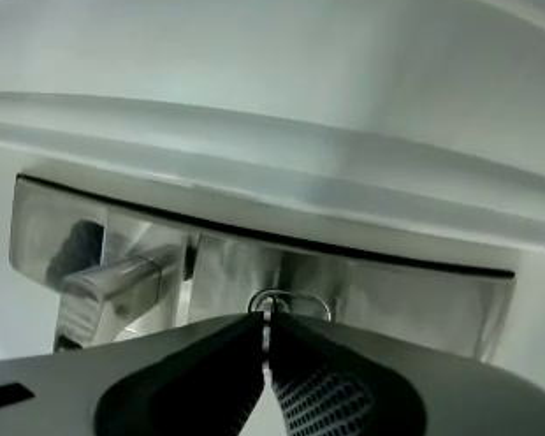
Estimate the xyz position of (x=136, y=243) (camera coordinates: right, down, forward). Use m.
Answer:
(-0.074, 0.015, 0.135)

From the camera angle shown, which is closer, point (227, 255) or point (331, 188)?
point (331, 188)

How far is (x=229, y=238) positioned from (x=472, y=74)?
0.130 m

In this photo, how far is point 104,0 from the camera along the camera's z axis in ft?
0.288

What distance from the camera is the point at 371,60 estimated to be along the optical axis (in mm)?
85

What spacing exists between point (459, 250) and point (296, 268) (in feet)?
0.282

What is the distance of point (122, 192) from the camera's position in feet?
0.466

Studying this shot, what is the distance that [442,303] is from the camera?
0.127 metres

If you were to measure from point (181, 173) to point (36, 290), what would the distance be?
161mm

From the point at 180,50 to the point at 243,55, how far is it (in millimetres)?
28

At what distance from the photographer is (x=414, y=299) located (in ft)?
0.422

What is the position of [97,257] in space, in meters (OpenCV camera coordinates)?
(-0.105, 0.026, 0.142)

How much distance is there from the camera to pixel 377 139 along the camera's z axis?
96mm

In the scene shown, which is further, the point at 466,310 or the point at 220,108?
the point at 466,310

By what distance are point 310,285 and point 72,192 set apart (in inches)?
6.09

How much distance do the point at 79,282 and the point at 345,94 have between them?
0.125 metres

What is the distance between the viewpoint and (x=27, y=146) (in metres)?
0.118

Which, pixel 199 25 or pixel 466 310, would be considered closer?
pixel 199 25

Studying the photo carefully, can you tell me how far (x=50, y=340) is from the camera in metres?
0.158

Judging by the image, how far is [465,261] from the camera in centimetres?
12.3

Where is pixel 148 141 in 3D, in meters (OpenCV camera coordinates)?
(-0.057, -0.034, 0.109)
